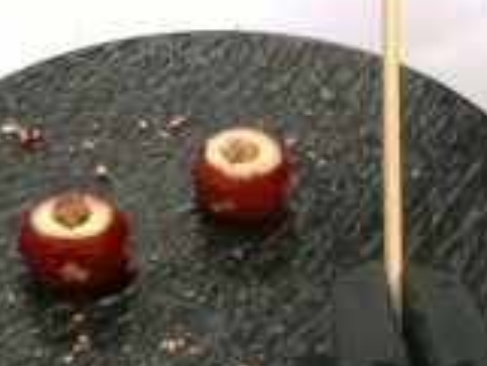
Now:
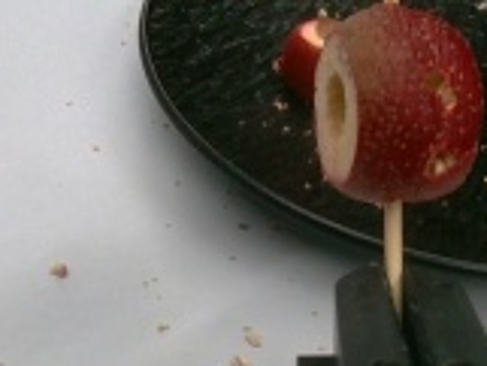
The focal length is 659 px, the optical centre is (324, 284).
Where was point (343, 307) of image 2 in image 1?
on the gripper
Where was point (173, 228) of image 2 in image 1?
out of view
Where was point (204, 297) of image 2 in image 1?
out of view
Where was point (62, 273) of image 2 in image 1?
out of view
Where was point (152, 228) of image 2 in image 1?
out of view
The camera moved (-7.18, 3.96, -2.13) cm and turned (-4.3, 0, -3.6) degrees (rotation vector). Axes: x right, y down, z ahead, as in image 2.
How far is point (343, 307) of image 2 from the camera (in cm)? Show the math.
Match in image 1: it moves with the camera, so can't triangulate
Estimated depth ≈ 9.5 cm
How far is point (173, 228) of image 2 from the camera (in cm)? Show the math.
Match in image 1: out of view, so can't triangulate
Estimated depth ≈ 18.3 cm
